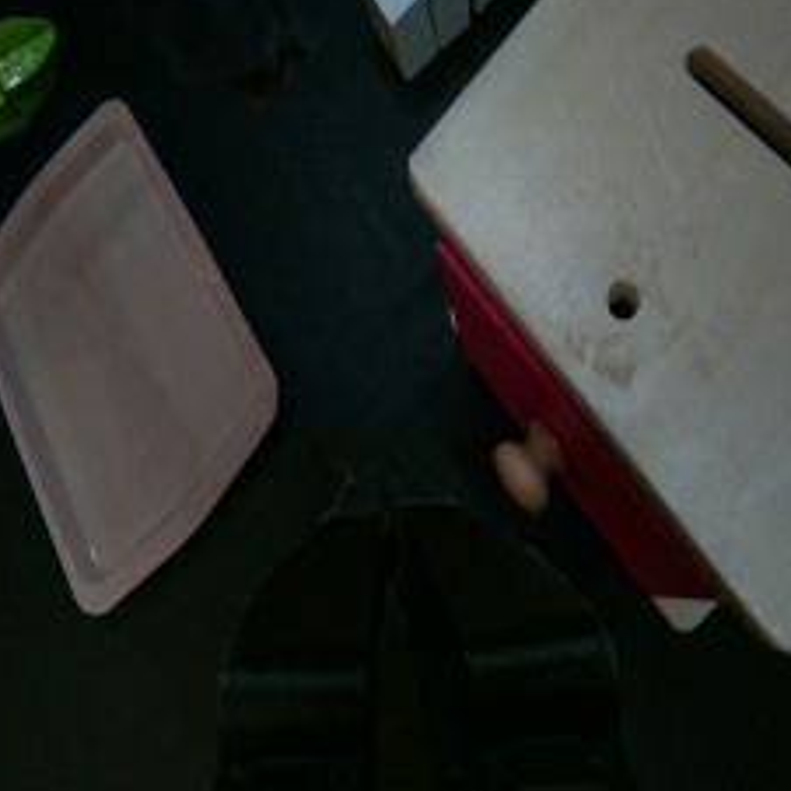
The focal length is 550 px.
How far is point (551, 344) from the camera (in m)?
0.161
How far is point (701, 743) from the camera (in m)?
0.223
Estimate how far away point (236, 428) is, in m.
0.316
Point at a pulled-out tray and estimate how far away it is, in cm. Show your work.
Position in the image: (134, 386)
Edges: (28, 195), (195, 530)
Apparent size = sqrt((195 - 28)^2 + (530 - 195)^2) = 374 px
Physical size: about 25.0 cm
Distance = focal length * physical size / apparent size = 550 * 25.0 / 374 = 36.8 cm
